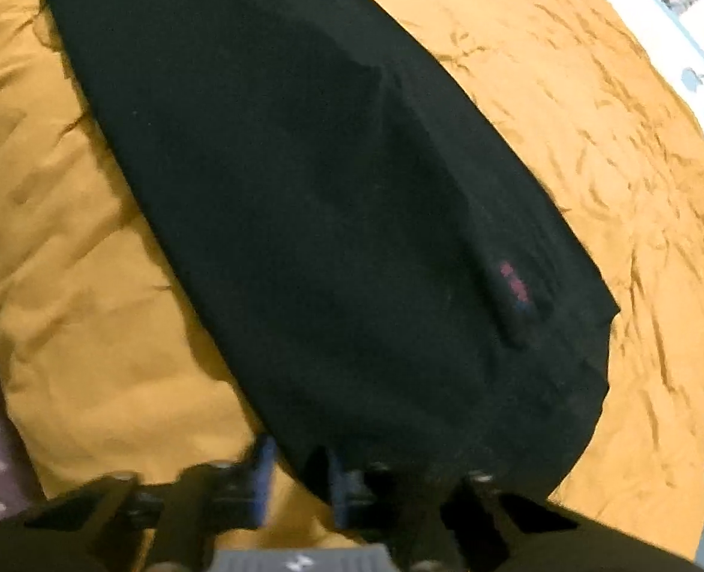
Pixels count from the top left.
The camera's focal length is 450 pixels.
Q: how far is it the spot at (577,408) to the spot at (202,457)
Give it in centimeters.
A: The distance is about 22.4 centimeters.
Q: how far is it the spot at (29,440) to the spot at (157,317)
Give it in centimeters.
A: The distance is about 8.3 centimeters.
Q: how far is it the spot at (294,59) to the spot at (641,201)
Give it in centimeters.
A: The distance is about 68.2 centimeters.
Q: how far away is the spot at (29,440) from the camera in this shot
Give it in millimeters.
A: About 149 millimeters.
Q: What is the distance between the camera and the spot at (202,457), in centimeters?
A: 15.5 centimeters, roughly.
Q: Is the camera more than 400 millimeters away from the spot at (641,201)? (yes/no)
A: yes
